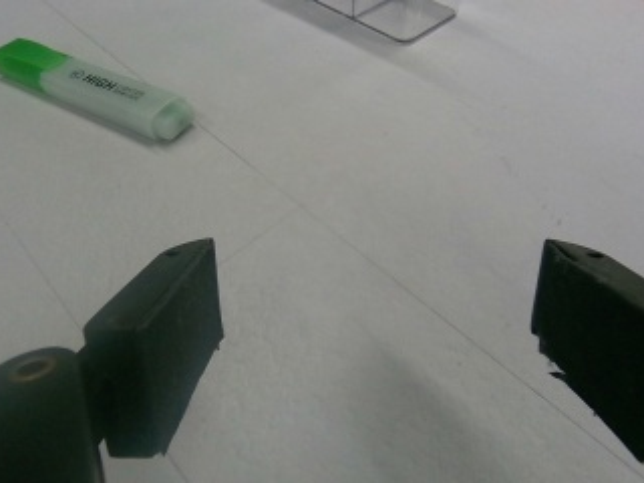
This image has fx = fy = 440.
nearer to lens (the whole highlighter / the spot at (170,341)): spot at (170,341)
